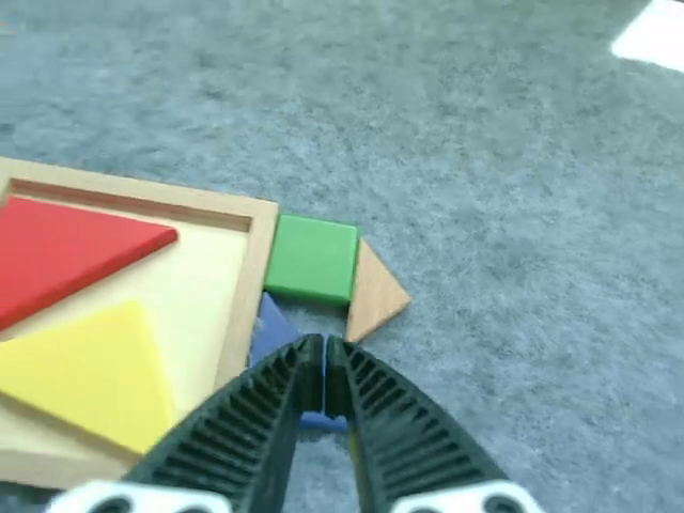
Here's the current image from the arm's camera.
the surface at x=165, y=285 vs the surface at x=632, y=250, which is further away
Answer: The surface at x=632, y=250
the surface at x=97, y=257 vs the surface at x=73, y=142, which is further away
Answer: The surface at x=73, y=142
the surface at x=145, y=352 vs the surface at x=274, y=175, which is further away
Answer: The surface at x=274, y=175
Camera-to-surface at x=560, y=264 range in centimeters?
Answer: 22.2 centimeters
